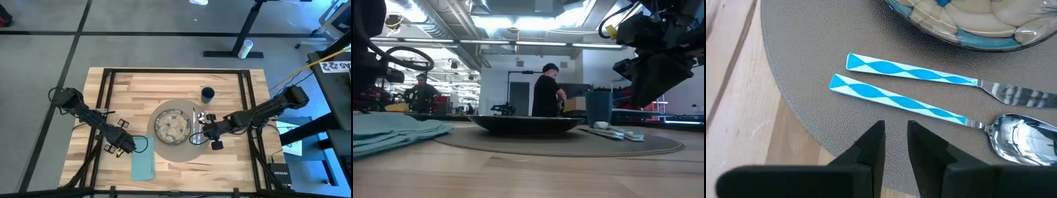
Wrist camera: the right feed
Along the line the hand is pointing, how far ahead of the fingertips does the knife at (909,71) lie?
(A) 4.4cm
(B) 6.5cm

B

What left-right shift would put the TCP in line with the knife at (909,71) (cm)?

right by 1.5cm

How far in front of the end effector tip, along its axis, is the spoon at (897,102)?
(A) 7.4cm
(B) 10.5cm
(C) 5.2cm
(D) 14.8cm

C

